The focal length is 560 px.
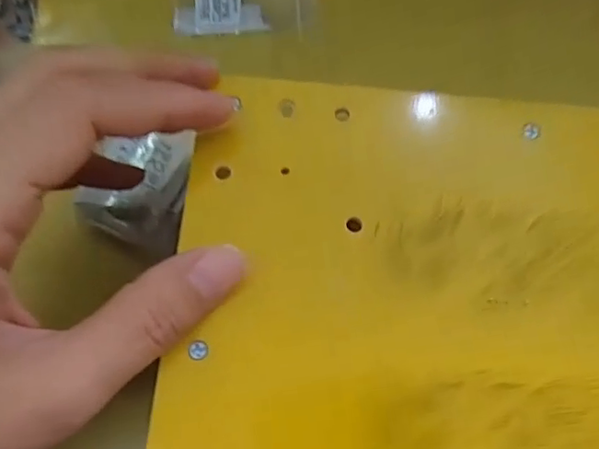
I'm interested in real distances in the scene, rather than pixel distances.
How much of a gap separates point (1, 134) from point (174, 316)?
0.195ft

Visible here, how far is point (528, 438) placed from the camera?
14.5 centimetres

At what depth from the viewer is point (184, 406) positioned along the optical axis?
146 millimetres

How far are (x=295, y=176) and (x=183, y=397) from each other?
7.2 cm

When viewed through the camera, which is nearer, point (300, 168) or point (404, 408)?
point (404, 408)

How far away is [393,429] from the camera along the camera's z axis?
144 mm

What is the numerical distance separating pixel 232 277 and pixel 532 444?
92mm

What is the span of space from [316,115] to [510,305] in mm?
82

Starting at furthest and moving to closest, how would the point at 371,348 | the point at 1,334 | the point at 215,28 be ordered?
the point at 215,28
the point at 371,348
the point at 1,334

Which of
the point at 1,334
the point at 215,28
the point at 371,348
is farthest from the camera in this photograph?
the point at 215,28

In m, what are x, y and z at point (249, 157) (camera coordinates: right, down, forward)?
(-0.015, -0.020, 0.172)

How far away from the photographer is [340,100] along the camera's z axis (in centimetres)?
17.9

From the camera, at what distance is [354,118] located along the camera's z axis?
6.98 inches

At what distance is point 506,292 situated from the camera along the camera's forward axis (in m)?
0.157

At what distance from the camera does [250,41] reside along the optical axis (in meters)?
0.249

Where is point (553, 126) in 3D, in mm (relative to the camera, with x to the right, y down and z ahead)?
(80, -30, 176)

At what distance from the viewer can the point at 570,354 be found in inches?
6.02

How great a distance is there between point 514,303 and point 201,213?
0.094 m

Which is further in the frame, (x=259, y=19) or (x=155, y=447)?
(x=259, y=19)

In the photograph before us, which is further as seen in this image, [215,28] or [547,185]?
[215,28]

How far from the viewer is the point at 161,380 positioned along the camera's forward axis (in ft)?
0.485

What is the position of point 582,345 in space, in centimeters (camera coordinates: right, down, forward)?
(8.0, 3.4, 15.4)

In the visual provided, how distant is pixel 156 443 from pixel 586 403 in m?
0.116
